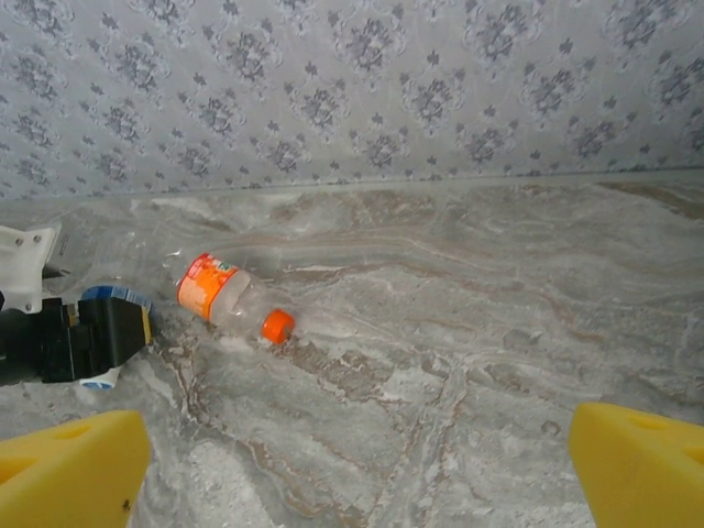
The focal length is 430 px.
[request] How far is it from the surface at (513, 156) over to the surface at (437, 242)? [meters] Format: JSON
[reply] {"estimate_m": 0.140}
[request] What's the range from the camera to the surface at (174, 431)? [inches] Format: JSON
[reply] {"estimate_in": 15.4}
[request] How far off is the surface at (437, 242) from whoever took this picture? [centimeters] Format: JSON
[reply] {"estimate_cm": 46.0}
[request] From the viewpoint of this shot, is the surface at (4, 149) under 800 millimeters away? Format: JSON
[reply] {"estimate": true}
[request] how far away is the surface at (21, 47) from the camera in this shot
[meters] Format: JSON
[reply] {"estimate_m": 0.413}
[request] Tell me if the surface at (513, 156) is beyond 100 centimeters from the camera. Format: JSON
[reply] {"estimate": false}
